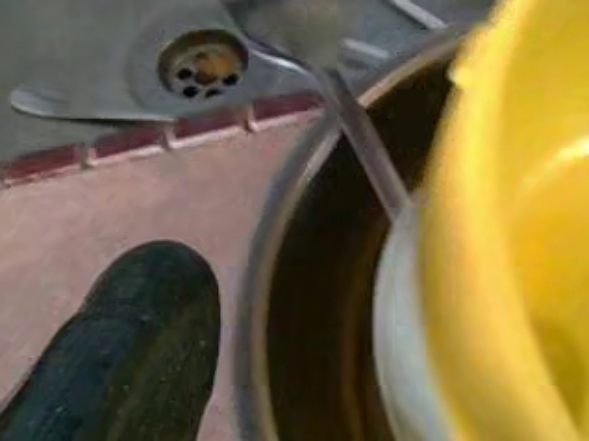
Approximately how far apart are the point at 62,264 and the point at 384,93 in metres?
0.087

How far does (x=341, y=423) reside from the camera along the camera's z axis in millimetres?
134

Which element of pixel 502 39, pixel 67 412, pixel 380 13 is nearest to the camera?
pixel 67 412

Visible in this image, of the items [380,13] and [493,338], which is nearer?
[493,338]

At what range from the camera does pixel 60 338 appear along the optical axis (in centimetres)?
7.8

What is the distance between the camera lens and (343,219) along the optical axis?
0.150 metres

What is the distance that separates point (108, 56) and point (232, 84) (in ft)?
0.237

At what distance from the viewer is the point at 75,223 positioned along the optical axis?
0.188m

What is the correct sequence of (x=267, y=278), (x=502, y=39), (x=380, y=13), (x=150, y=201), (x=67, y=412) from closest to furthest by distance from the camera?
(x=67, y=412)
(x=502, y=39)
(x=267, y=278)
(x=150, y=201)
(x=380, y=13)

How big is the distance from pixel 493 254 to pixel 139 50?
0.369 metres

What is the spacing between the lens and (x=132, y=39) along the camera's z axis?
422 millimetres

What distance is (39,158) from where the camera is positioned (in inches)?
7.92

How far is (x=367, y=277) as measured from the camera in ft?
0.487

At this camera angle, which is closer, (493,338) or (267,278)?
(493,338)

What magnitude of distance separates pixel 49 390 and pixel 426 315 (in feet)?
0.138

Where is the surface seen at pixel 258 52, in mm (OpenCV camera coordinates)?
(-19, -90, 409)

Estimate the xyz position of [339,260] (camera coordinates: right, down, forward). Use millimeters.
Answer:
(9, 8, 147)

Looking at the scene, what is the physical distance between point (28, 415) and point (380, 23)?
1.221 feet

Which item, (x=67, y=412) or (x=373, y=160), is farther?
(x=373, y=160)

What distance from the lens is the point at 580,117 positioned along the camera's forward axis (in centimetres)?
12.8

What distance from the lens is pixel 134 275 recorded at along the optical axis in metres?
0.089

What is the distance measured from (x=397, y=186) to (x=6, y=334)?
0.316 feet

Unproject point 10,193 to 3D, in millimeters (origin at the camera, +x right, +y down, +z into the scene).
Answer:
(-71, -7, 196)
